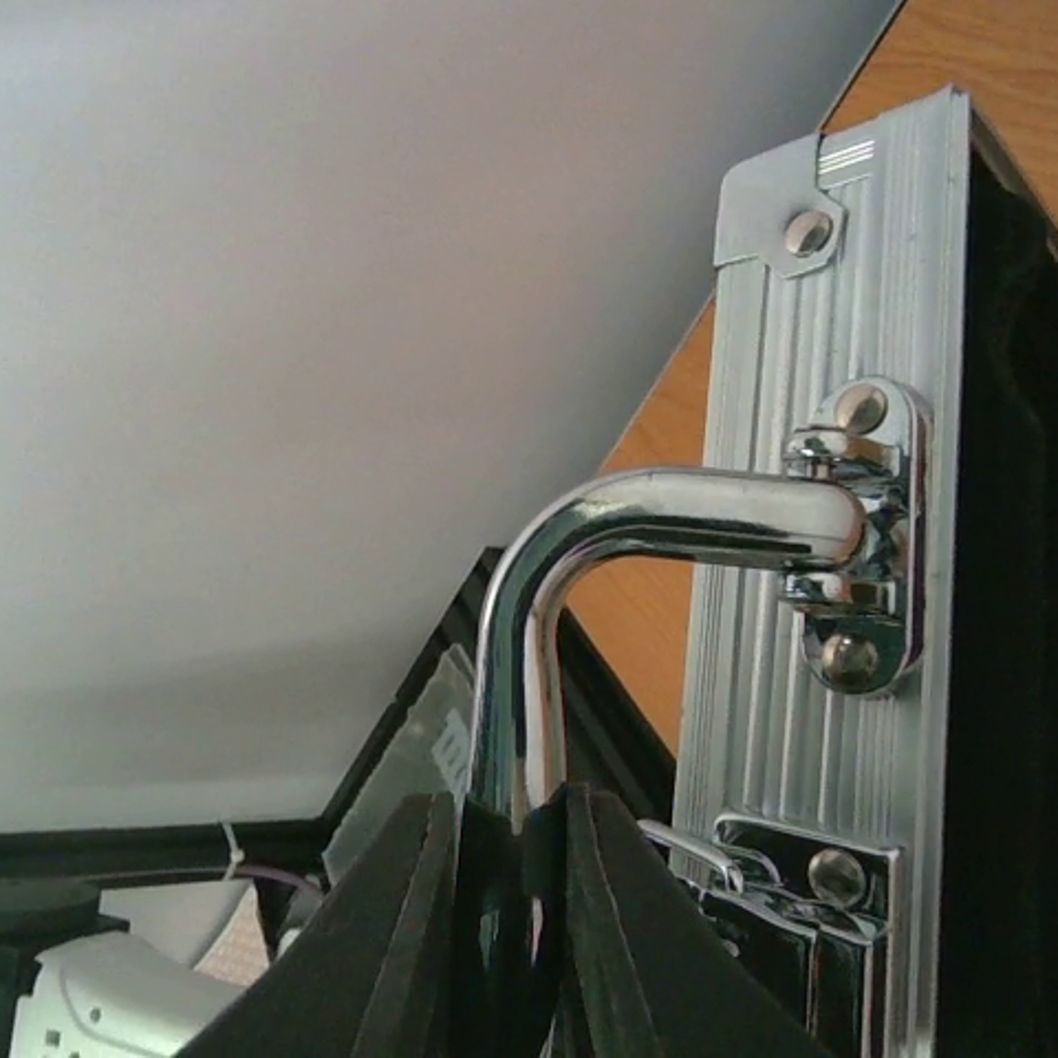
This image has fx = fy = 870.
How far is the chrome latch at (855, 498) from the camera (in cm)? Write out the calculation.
Actual span ≈ 3.5 cm
Endpoints: (852, 693), (857, 380)
Span in the image = √((857 - 852)² + (693 - 380)²) = 313 px
Depth = focal length · actual span / span in the image = 870 · 3.5 / 313 = 9.7 cm
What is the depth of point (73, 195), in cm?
34.2
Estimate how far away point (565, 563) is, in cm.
8.8
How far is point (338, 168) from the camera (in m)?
0.377
